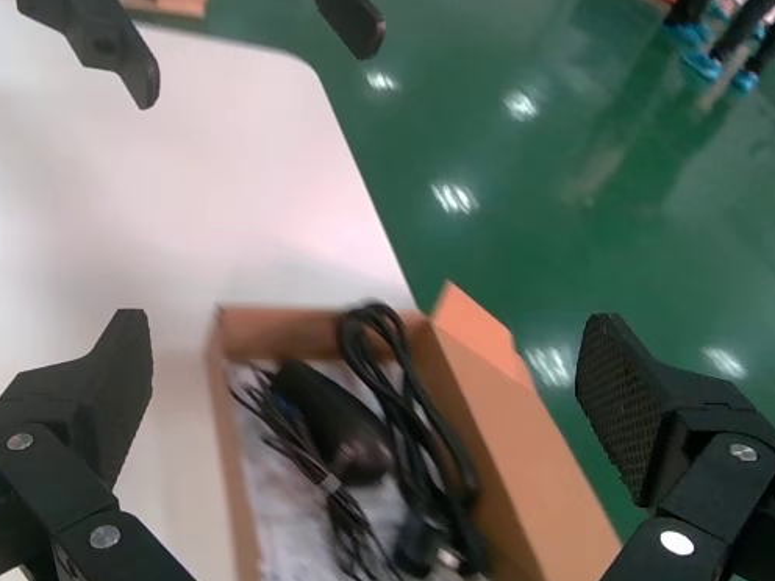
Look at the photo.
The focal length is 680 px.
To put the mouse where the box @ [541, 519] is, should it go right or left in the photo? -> right
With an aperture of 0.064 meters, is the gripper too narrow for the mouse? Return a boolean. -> false
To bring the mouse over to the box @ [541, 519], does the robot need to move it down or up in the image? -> down
